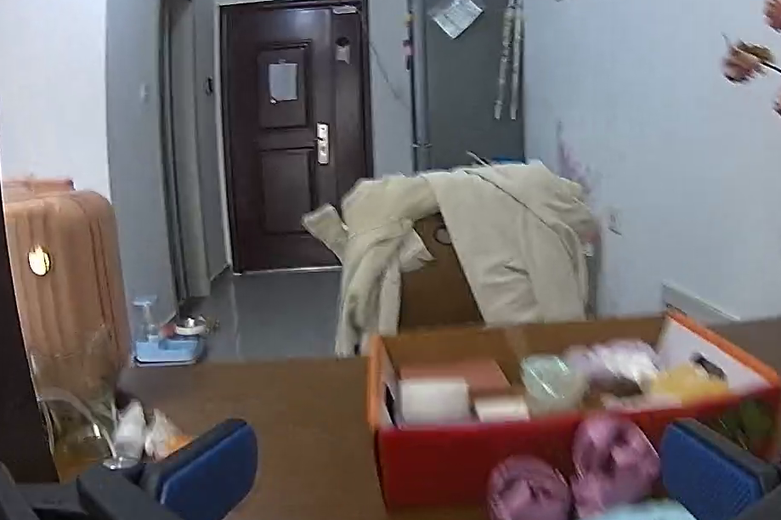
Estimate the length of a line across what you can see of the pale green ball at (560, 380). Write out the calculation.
Actual size: about 5.6 cm
Opposite edges: (524, 386), (586, 377)
Apparent size = sqrt((586 - 524)^2 + (386 - 377)^2) = 63 px
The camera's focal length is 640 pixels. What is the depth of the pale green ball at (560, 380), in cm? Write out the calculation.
Depth = focal length * actual size / apparent size = 640 * 5.6 / 63 = 56.9 cm
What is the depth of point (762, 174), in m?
1.208
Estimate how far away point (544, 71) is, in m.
2.748
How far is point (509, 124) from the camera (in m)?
3.170
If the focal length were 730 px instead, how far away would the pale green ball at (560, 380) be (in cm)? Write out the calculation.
Depth = focal length * actual size / apparent size = 730 * 5.6 / 63 = 64.9 cm
